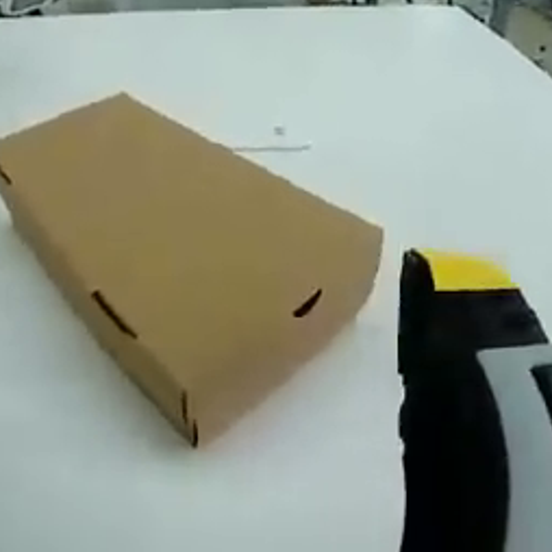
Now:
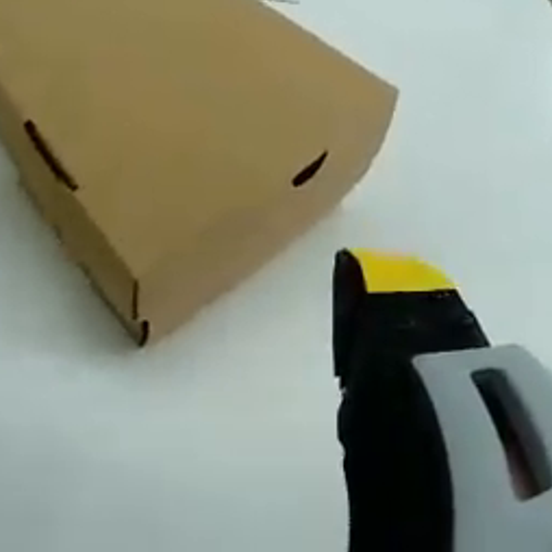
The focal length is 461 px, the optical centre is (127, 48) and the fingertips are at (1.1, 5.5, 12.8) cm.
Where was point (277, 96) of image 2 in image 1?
[281, 250]
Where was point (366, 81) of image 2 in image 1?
[354, 226]
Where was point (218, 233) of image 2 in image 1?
[241, 355]
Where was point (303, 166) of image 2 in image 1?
[301, 302]
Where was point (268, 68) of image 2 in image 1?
[274, 228]
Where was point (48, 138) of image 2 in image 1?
[112, 302]
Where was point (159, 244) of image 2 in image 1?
[201, 366]
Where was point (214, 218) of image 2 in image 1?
[236, 345]
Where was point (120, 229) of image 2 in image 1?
[169, 353]
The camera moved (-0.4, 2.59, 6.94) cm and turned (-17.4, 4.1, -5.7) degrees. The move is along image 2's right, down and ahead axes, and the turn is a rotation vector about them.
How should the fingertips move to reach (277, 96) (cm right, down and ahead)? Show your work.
In image 1: (281, 250)
Lens distortion: too large to triangulate
Depth by eye ≈ 19.4 cm
Right of the camera ≈ 6.6 cm
Down from the camera ≈ 2.1 cm
From the fingertips = (right, down, depth) - fingertips = (6.6, 2.1, 19.4) - (1.1, 5.5, 12.8) = (5.5, -3.4, 6.6) cm
Between the fingers? no
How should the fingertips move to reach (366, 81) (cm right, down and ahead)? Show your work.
In image 1: (354, 226)
Lens distortion: too large to triangulate
Depth by eye ≈ 20.2 cm
Right of the camera ≈ 11.6 cm
Down from the camera ≈ 1.6 cm
From the fingertips = (right, down, depth) - fingertips = (11.6, 1.6, 20.2) - (1.1, 5.5, 12.8) = (10.5, -3.9, 7.4) cm
Between the fingers? no
